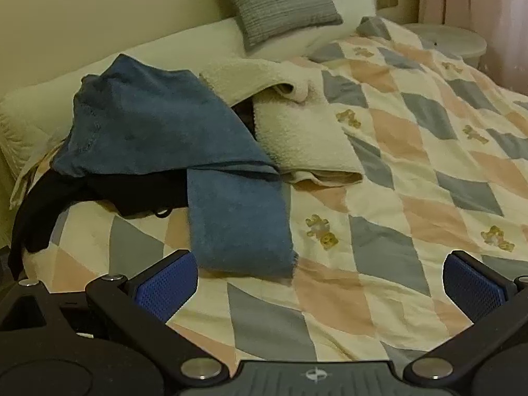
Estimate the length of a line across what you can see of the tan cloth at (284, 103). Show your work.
True size ≈ 35.0 cm
Endpoints: (247, 59), (350, 183)
Size in pixels = √((350 − 247)² + (183 − 59)²) = 161 px
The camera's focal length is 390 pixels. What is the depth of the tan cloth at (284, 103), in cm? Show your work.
Distance from the camera = focal length × true size ÷ size in pixels = 390 × 35.0 ÷ 161 = 84.8 cm
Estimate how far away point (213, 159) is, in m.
0.72
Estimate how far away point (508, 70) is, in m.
1.74
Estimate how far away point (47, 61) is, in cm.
95.8
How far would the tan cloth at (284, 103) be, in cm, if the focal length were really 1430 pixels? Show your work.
Distance from the camera = focal length × true size ÷ size in pixels = 1430 × 35.0 ÷ 161 = 310.9 cm
